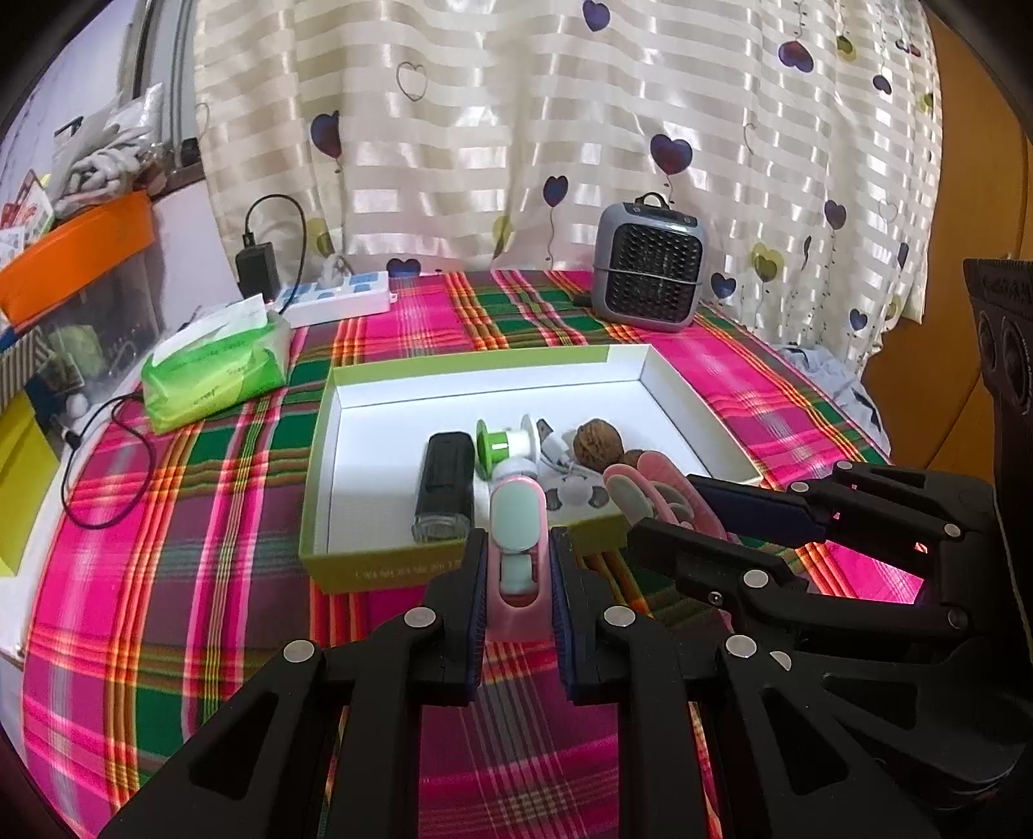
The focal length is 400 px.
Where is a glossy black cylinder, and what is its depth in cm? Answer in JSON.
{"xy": [445, 481], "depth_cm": 19.6}
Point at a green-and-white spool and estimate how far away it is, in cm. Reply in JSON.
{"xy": [506, 444], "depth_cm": 21.6}
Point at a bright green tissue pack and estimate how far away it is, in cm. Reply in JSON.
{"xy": [217, 364], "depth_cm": 24.8}
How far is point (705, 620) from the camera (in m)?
0.166
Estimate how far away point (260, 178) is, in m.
0.318
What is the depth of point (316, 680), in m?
0.058
